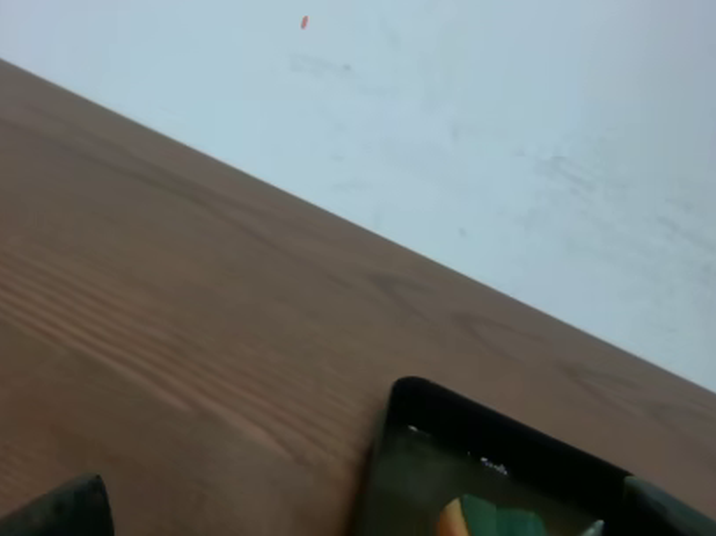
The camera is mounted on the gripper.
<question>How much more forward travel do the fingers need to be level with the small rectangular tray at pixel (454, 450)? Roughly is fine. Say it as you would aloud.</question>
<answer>twenty-two centimetres</answer>
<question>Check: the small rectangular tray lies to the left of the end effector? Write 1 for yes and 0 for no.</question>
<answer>0</answer>
